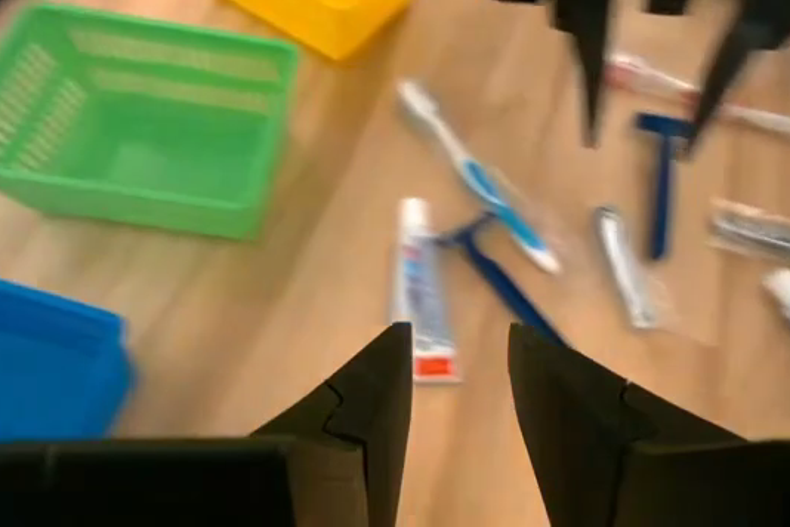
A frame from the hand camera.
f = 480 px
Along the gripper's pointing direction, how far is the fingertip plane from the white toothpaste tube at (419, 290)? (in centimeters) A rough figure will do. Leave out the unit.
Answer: 14
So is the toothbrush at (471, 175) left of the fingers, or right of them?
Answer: right
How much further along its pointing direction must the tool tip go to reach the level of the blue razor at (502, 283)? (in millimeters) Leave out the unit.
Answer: 157
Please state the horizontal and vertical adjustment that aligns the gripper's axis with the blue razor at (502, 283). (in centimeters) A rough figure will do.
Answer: 4 to the right, 5 down
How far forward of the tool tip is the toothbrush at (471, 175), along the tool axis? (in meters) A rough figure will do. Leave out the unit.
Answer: 0.21
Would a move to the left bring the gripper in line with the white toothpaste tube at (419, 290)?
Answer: Yes
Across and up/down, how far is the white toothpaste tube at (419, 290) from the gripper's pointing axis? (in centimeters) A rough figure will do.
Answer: 1 to the left, 5 down
